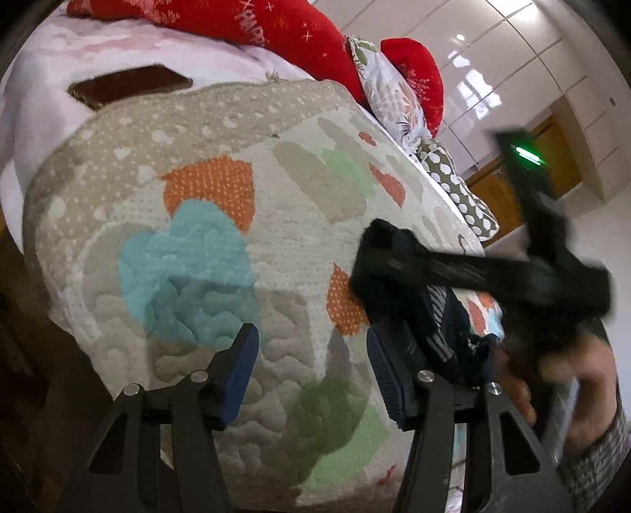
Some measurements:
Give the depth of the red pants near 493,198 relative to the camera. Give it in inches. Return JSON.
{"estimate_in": null}
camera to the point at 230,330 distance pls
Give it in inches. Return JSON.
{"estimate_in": 4.9}
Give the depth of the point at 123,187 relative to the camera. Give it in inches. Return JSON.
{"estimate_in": 4.3}
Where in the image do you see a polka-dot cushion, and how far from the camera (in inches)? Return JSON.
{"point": [457, 189], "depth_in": 27.8}
